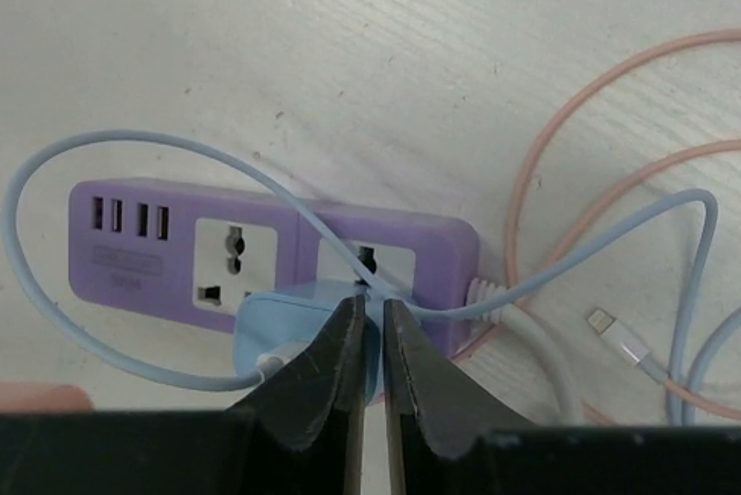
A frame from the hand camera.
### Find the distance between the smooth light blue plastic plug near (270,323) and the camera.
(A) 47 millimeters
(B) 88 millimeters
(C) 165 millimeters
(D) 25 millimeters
(C)

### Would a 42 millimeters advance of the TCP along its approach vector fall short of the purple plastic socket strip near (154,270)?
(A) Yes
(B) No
(A)

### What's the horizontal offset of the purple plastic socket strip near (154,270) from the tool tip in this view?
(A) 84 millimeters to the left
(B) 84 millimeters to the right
(A)

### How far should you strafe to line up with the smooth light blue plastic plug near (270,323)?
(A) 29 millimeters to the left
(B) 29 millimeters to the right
(A)

